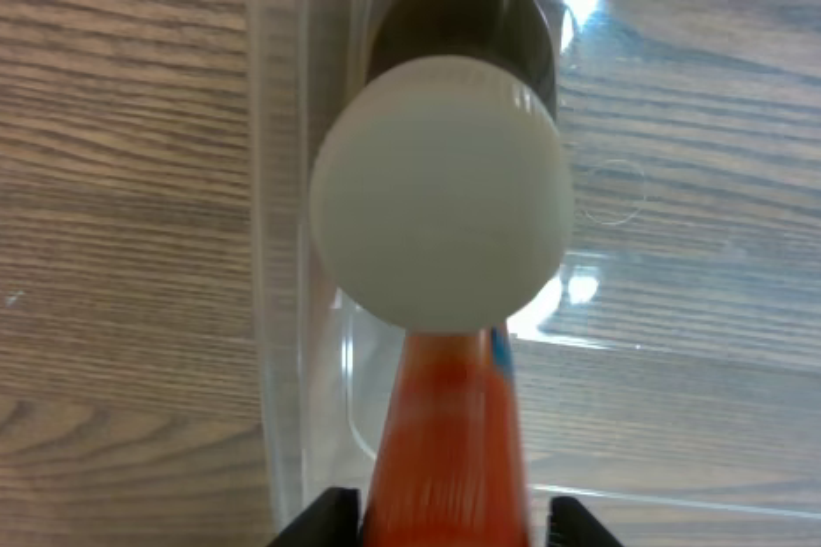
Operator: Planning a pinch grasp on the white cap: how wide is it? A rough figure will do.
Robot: 1 inch.
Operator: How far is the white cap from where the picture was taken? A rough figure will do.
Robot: 2 inches.
